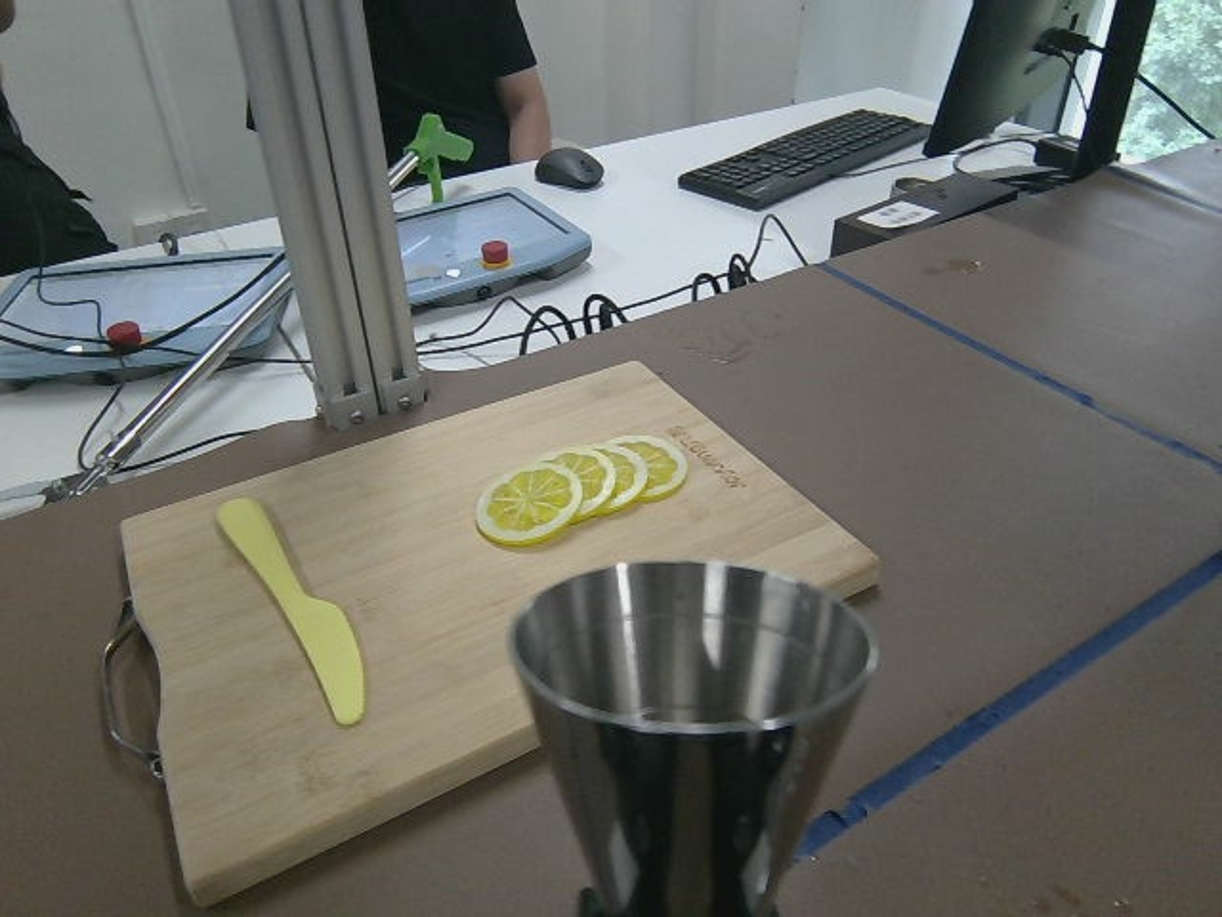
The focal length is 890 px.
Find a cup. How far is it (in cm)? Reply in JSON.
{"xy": [694, 688], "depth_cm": 15.0}
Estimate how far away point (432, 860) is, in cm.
33.8
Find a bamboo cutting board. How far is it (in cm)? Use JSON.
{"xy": [270, 784], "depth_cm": 34.7}
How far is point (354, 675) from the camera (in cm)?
38.8
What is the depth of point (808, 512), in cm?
47.3
